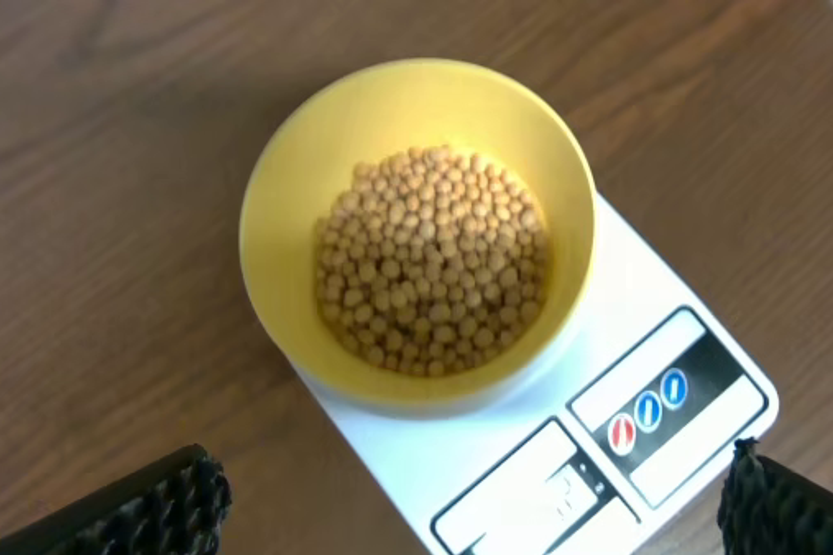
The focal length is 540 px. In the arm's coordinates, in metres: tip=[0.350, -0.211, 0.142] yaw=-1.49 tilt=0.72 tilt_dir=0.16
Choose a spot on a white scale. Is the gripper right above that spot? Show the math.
White scale: pixel (534, 483)
Going straight down, the gripper lands at: (495, 459)
Offset right in the picture: about 0.016 m
Offset up in the picture: about -0.009 m
Picture right, in the arm's axes = (cos(yaw), sin(yaw)) = (cos(-1.49), sin(-1.49)) = (0.081, -0.997)
Picture up, in the arm's axes = (-sin(yaw), cos(yaw)) = (0.997, 0.081)
Move = offset right * picture right + offset up * picture up = 0.016 * (0.081, -0.997) + (-0.009) * (0.997, 0.081) = (-0.008, -0.017) m
Goal = tip + move = (0.350, -0.211) + (-0.008, -0.017) = (0.342, -0.228) m
Length of the move = sqrt((-0.008)^2 + (-0.017)^2) = 0.019 m
Lined up (within 0.02 m)? 0.019 < 0.02, so yes
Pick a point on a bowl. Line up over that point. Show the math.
Bowl: pixel (406, 104)
Going straight down, the gripper lands at: (495, 459)
Offset right in the picture: about -0.033 m
Offset up in the picture: about 0.131 m
Picture right, in the arm's axes = (cos(yaw), sin(yaw)) = (cos(-1.49), sin(-1.49)) = (0.081, -0.997)
Picture up, in the arm's axes = (-sin(yaw), cos(yaw)) = (0.997, 0.081)
Move = offset right * picture right + offset up * picture up = -0.033 * (0.081, -0.997) + 0.131 * (0.997, 0.081) = (0.128, 0.044) m
Goal = tip + move = (0.350, -0.211) + (0.128, 0.044) = (0.478, -0.167) m
Length of the move = sqrt(0.128^2 + 0.044^2) = 0.135 m
Already lined up (within 0.02 m)? 0.135 >= 0.02, so no
